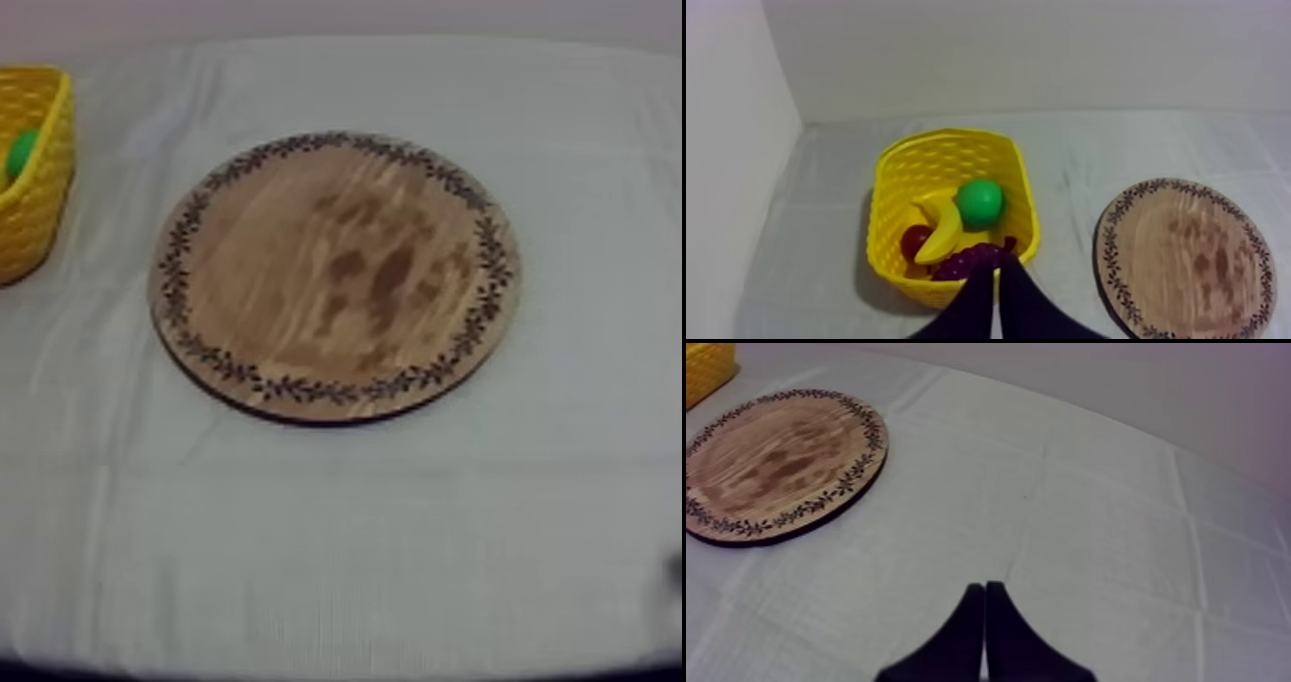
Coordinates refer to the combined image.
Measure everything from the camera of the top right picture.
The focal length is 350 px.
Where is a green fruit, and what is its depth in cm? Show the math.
Position in the image: (979, 202)
Endpoints: (979, 178), (979, 231)
Span in pixels = 231 - 178 = 53 px
Actual span ~ 7.0 cm
Distance from the camera = focal length * actual span / span in pixels = 350 * 7.0 / 53 = 46.2 cm
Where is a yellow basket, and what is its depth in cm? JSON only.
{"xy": [888, 243], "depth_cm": 40.2}
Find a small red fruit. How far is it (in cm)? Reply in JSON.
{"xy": [913, 240], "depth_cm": 42.6}
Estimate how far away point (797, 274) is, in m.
0.431
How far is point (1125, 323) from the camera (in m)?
0.376
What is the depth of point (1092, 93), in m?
0.645
